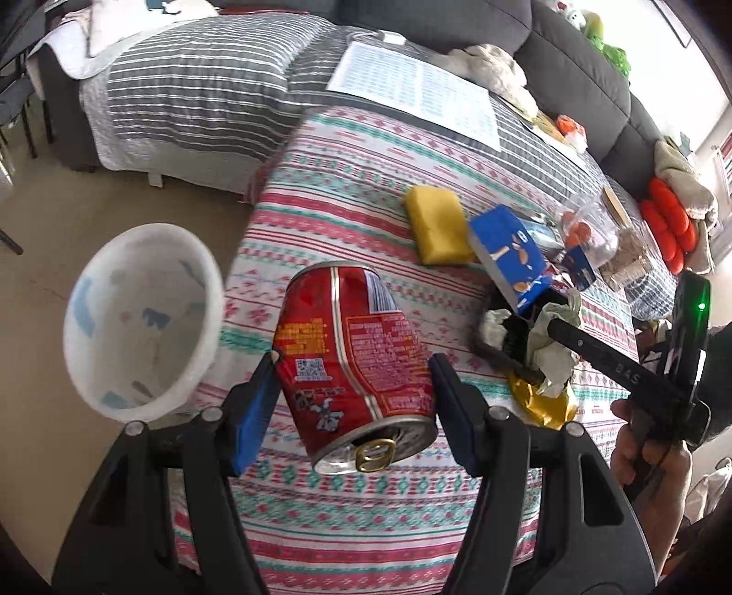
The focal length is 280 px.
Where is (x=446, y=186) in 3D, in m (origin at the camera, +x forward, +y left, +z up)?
(0.347, -0.123, 0.138)

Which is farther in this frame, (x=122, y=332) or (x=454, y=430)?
(x=122, y=332)

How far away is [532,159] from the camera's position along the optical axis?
16.19 inches

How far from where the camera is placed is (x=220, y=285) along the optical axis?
0.21 metres

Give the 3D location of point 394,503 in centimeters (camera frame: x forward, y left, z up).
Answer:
(17.0, -3.1, -16.7)

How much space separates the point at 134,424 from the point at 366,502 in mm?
176

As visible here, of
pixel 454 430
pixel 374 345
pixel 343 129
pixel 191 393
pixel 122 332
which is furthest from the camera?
pixel 343 129

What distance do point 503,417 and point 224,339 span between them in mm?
195

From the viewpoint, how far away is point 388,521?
0.531ft

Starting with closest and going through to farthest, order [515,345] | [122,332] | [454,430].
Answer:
[454,430]
[515,345]
[122,332]

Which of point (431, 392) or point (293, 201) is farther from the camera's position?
point (293, 201)

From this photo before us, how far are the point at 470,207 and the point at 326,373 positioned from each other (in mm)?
328

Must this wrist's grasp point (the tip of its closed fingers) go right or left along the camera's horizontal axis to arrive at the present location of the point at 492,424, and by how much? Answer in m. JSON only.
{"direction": "right", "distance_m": 0.040}

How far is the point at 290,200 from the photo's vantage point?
0.27m

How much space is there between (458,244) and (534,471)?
0.26 metres

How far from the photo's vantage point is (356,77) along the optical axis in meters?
0.35

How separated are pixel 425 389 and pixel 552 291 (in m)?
0.25

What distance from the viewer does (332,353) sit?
101 mm

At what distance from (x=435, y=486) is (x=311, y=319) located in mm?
187

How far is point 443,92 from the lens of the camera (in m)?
0.39

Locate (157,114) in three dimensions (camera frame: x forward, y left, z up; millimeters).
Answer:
(370, 386, 341)

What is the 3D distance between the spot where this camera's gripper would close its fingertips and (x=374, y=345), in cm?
3.0

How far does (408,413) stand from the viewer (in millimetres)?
83

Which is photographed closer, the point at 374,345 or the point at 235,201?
the point at 374,345

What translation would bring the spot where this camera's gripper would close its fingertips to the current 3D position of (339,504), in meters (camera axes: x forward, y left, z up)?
(0.031, 0.011, -0.123)

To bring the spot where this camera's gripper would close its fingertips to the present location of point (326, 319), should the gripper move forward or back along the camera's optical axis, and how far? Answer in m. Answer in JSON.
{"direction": "back", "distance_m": 0.020}

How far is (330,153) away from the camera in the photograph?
0.31m
